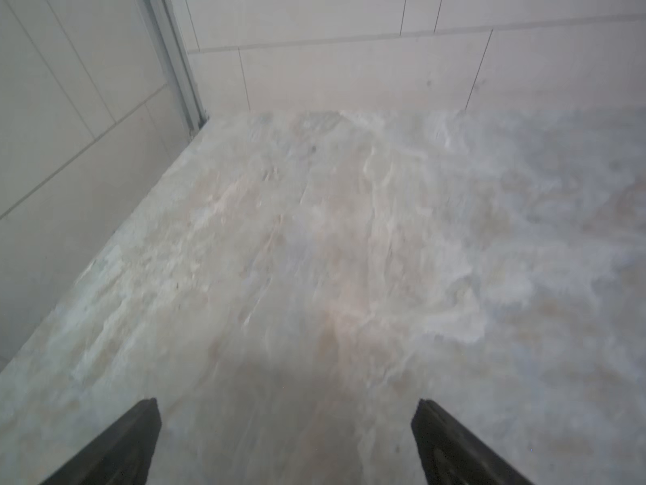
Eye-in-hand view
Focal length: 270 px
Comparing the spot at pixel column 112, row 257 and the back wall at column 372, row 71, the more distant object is the back wall at column 372, row 71.
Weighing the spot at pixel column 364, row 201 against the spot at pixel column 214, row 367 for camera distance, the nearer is the spot at pixel column 214, row 367.
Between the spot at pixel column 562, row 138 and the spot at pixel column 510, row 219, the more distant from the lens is the spot at pixel column 562, row 138.
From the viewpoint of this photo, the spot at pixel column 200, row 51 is 38.6cm away.
